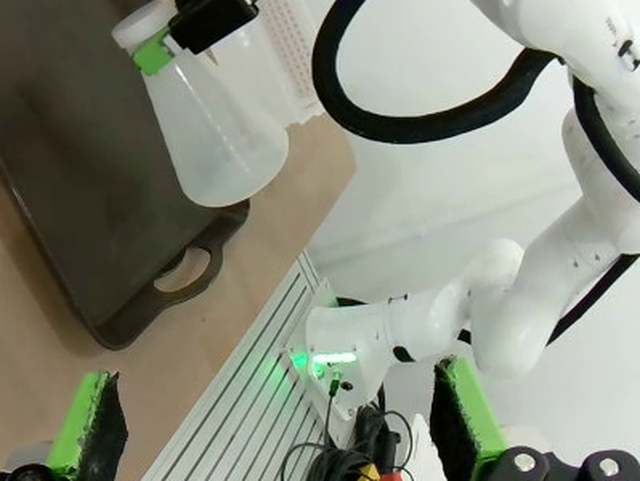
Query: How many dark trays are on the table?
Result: One.
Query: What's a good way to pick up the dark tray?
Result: Grip it by its cut-out handle.
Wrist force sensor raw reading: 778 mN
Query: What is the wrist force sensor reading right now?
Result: 778 mN.
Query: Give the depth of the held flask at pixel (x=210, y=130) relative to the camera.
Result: From the lens, the held flask at pixel (x=210, y=130) is about 0.443 metres away.
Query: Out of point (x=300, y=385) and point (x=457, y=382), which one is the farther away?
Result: As for point (x=300, y=385) and point (x=457, y=382), the farther away is point (x=300, y=385).
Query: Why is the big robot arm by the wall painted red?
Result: It isn't red; it's white.
